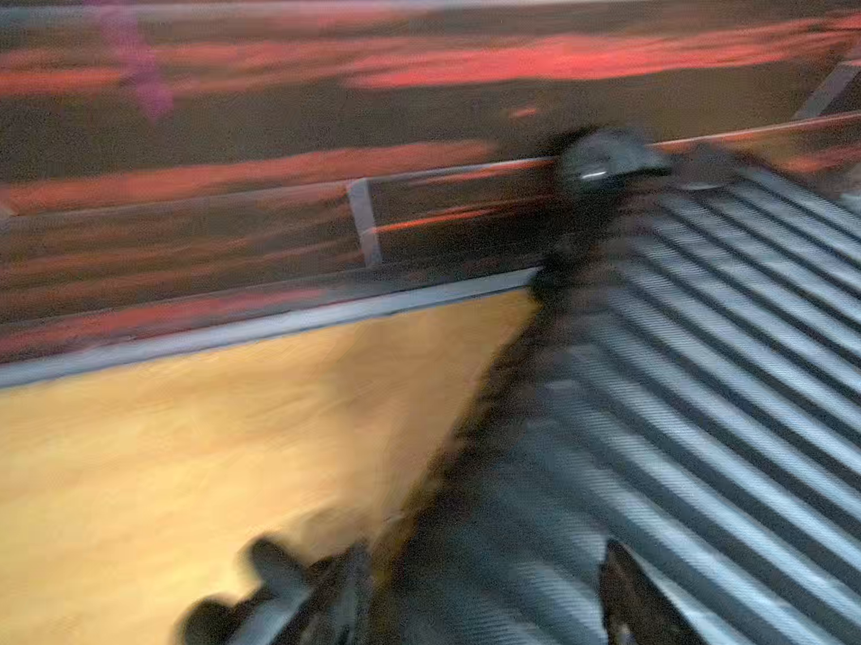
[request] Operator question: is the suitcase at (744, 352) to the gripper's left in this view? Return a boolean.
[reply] False
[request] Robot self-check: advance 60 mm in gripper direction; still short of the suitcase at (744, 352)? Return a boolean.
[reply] True
